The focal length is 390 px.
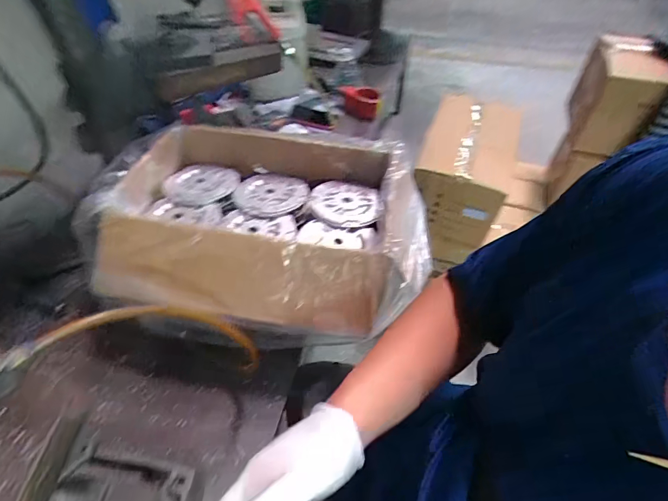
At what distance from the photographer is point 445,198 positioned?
105.0cm

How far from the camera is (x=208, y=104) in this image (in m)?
1.069

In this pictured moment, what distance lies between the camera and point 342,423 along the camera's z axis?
1.007ft

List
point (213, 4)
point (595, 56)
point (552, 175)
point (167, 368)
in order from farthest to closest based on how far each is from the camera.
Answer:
point (552, 175), point (595, 56), point (213, 4), point (167, 368)

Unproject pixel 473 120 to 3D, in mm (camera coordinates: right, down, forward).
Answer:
(427, -397, 1207)

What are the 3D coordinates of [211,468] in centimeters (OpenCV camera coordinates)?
(-17.8, 31.7, 57.3)

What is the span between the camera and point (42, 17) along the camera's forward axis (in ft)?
2.249

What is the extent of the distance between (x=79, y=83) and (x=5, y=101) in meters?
0.347

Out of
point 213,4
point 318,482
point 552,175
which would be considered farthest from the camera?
point 552,175

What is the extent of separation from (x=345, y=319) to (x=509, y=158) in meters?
0.988

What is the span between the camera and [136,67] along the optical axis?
29.56 inches

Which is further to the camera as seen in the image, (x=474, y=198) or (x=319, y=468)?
(x=474, y=198)

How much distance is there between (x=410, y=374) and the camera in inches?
14.51

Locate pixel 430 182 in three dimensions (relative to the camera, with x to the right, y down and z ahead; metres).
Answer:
(0.254, -0.177, 1.034)

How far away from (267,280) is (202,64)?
1.461 feet

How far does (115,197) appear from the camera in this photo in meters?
0.606

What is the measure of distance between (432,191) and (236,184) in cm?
54.0

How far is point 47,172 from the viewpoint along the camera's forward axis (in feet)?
2.841

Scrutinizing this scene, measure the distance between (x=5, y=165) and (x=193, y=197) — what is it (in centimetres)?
62.7

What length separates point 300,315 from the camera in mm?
558

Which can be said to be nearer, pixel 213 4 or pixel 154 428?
pixel 154 428

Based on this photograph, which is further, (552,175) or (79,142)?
(552,175)

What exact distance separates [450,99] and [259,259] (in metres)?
0.873
